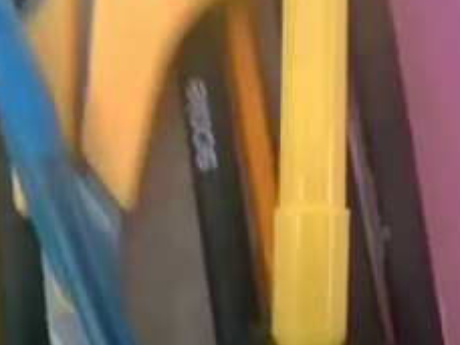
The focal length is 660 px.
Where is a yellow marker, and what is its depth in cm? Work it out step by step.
Location: (309, 317)
Edge pixels: (276, 255), (345, 257)
Size in pixels = sqrt((345 - 276)**2 + (257 - 255)**2) = 69 px
Real size ~ 1.0 cm
Distance = focal length * real size / size in pixels = 660 * 1.0 / 69 = 9.6 cm
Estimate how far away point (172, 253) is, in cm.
14.1
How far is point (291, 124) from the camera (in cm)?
10.0
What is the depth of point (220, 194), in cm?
13.4
